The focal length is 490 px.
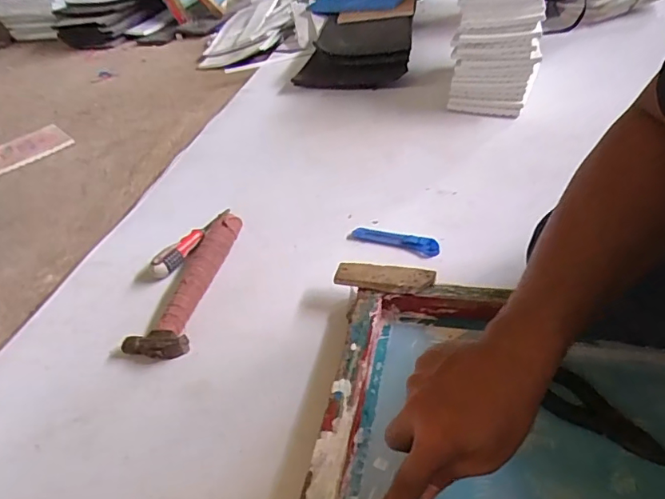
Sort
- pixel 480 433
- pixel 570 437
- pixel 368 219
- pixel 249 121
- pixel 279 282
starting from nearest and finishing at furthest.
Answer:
pixel 480 433, pixel 570 437, pixel 279 282, pixel 368 219, pixel 249 121

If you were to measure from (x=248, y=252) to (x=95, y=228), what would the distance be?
362 millimetres

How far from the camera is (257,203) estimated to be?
0.814 meters

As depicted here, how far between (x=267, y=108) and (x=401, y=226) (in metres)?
0.524

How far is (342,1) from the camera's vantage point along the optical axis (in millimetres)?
1409

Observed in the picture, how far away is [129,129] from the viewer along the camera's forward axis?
3.828ft

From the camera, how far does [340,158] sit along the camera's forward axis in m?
0.902

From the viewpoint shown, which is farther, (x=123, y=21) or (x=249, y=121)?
(x=123, y=21)

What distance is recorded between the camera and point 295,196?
83.6 centimetres

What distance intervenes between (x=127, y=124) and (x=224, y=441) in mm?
904

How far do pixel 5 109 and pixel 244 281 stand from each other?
1057 millimetres

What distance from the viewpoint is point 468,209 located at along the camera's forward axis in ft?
2.473

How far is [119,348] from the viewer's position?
2.035ft

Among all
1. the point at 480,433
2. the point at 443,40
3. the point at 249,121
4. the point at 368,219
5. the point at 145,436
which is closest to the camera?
the point at 480,433

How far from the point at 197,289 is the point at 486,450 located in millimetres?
436

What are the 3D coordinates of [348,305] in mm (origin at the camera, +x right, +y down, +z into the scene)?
(20, 70, 620)

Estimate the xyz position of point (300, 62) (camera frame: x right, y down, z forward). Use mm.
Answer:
(-81, -478, 1265)

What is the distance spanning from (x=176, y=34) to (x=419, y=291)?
1.441 m

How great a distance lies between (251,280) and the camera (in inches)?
26.94

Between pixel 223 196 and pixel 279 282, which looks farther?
pixel 223 196

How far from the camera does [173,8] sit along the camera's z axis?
1733mm

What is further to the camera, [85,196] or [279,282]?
[85,196]

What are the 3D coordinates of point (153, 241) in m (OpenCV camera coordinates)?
(-0.279, -0.012, 0.786)
